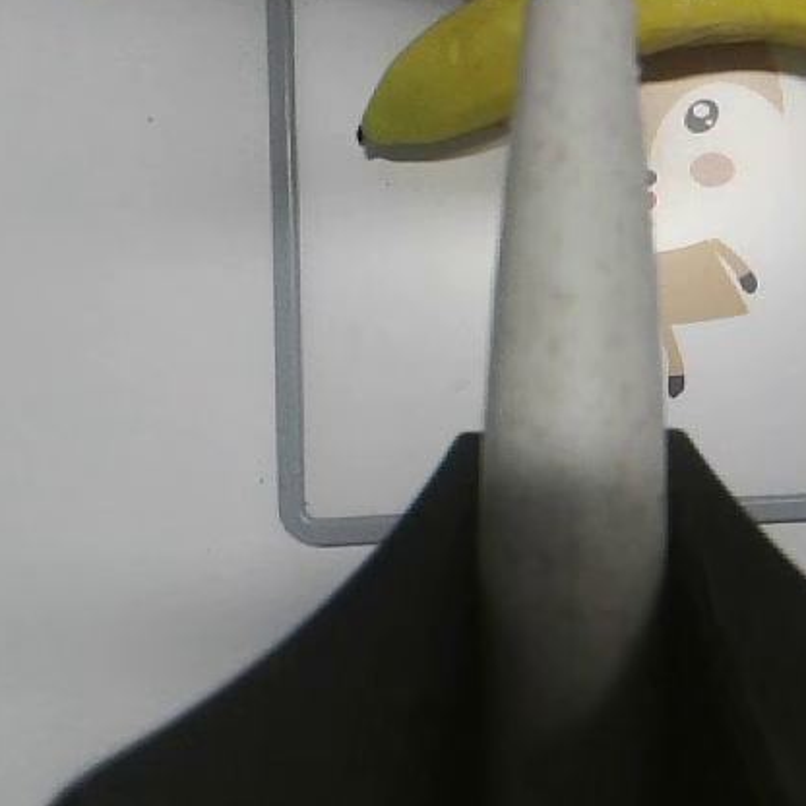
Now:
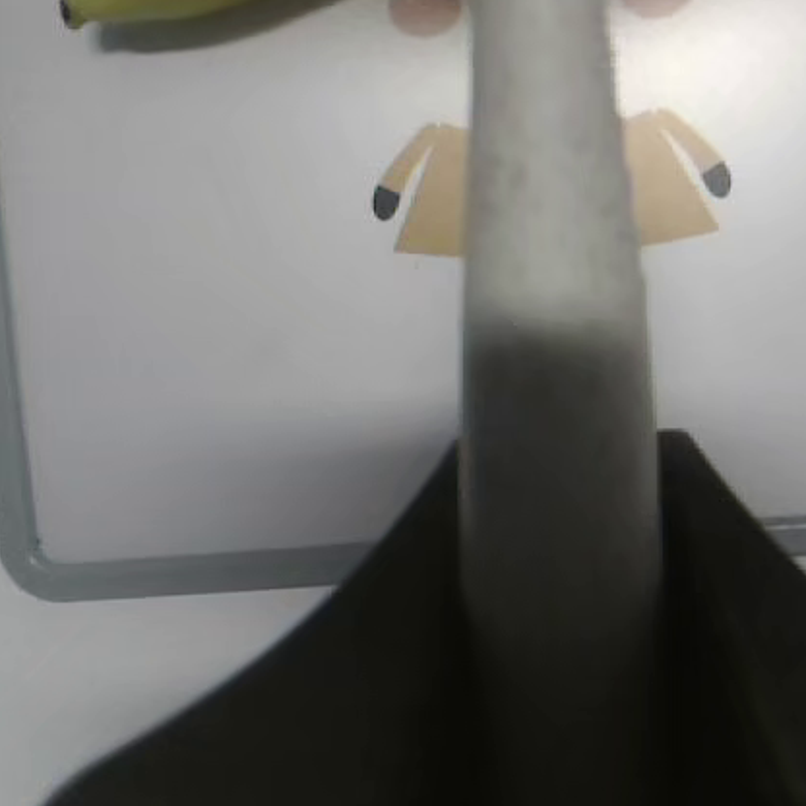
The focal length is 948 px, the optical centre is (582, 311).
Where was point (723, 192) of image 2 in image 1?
[752, 290]
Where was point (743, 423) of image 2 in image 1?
[763, 433]
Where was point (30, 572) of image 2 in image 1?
[299, 524]
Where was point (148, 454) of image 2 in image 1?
[382, 447]
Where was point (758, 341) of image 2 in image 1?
[772, 382]
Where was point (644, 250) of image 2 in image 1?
[701, 325]
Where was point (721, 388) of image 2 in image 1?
[749, 411]
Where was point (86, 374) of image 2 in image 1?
[345, 395]
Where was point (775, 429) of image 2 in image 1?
[783, 437]
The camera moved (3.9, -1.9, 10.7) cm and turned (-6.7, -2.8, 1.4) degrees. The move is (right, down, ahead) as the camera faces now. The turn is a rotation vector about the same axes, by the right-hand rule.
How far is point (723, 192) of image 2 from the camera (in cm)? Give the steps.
Match in image 1: (752, 290)
Lens distortion: small
Corrected for the turn = (752, 290) rotated by (6.7, 2.8, -1.4) degrees = (800, 173)
Parallax in x = 800 - 723 = 77 px
Pixels from centre = 800 - 582 = 218 px
Depth = (focal length * move right - pixels from centre * move ahead) / parallax = (948 * 3.9 - 218 * 10.7) / 77 = (3697.2 - 2332.6) / 77 = 1364.6 / 77 = 17.7 cm
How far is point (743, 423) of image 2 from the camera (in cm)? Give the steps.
Match in image 1: (763, 433)
Lens distortion: small
Corrected for the turn = (763, 433) rotated by (6.7, 2.8, -1.4) degrees = (812, 317)
Parallax in y = 317 - 423 = -106 px
Pixels from centre = 317 - 311 = 6 px
Depth = (focal length * move down - pixels from centre * move ahead) / parallax = (948 * (-1.9) - 6 * 10.7) / (-106) = (-1801.2 - 64.2) / (-106) = -1865.4 / (-106) = 17.6 cm
